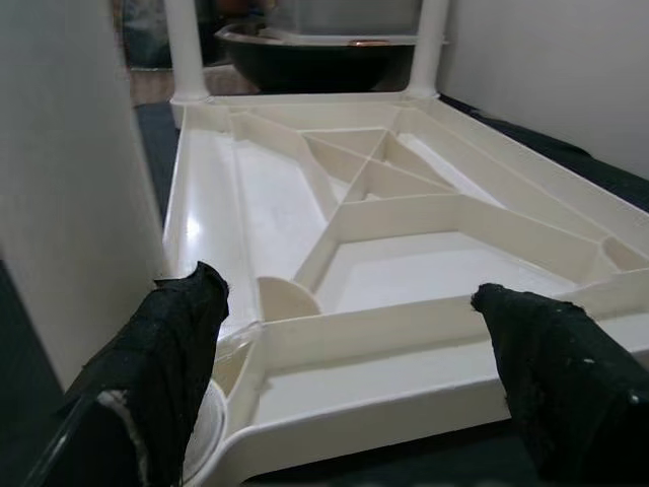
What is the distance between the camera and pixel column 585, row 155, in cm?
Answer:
49.8 centimeters
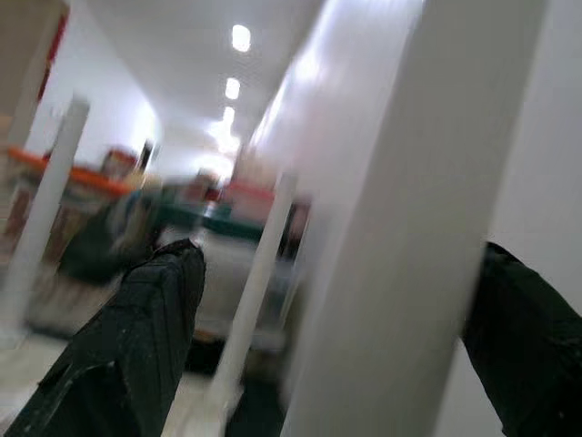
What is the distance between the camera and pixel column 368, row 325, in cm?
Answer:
7.5 centimeters
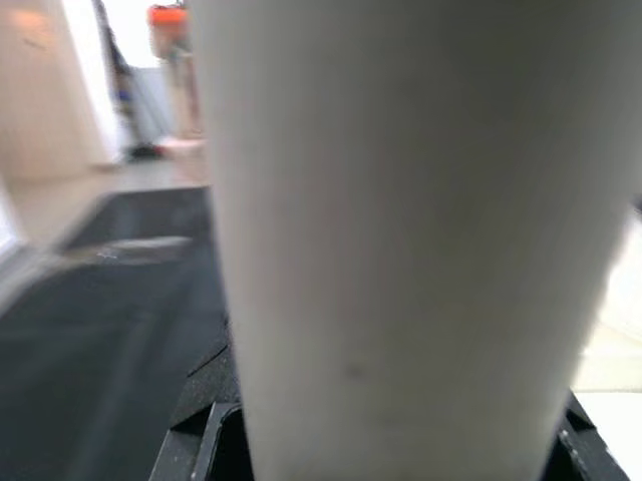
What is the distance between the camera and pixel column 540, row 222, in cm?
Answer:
4.3 centimeters
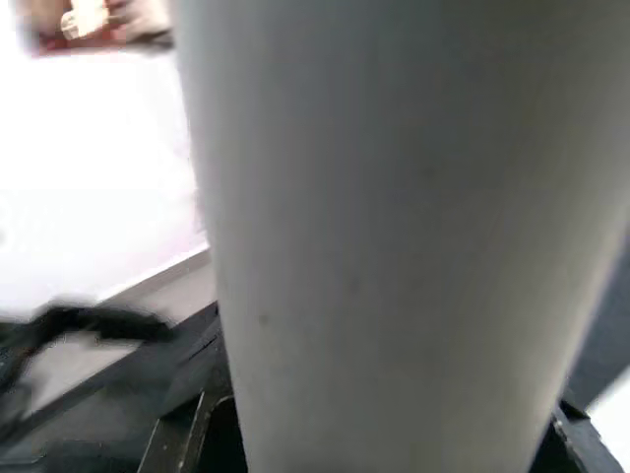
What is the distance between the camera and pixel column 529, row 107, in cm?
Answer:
4.0 centimeters
